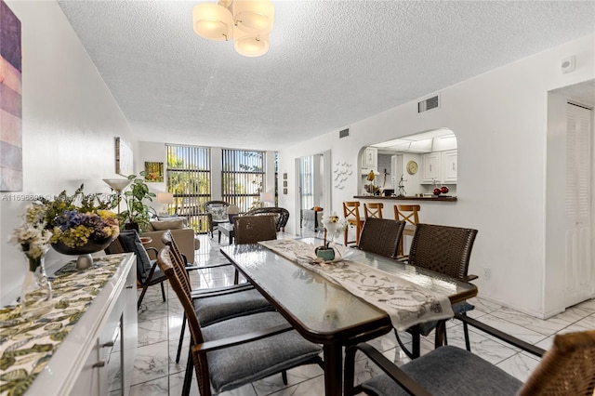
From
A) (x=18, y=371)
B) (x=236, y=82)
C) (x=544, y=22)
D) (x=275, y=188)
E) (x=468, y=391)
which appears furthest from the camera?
(x=275, y=188)

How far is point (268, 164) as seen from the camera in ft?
28.8

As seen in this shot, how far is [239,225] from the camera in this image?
2.92 m

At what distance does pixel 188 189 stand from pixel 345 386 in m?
7.75

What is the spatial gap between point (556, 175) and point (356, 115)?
9.19 feet

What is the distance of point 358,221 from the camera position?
4457 mm

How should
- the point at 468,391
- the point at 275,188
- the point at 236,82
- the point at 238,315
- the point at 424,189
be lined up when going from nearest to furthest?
1. the point at 468,391
2. the point at 238,315
3. the point at 236,82
4. the point at 424,189
5. the point at 275,188

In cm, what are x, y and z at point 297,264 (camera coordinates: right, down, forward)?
(0, 49, 197)

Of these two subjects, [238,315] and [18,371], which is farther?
[238,315]

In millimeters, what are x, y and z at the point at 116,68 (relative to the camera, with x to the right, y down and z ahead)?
(-1933, -1386, 2844)

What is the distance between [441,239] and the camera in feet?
6.38

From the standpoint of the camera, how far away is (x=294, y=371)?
1876mm

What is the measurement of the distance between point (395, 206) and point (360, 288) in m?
2.65

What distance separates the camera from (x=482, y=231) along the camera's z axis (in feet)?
10.0

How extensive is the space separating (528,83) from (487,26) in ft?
3.09

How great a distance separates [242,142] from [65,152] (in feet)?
17.5

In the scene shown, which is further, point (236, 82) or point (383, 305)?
point (236, 82)

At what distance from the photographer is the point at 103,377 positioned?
3.44ft

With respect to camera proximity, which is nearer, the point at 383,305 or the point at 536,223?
the point at 383,305

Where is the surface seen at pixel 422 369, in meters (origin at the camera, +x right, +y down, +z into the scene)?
(0.55, 0.76, 1.18)

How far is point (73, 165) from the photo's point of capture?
2170mm

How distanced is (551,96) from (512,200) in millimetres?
1041

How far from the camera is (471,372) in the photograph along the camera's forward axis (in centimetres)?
114
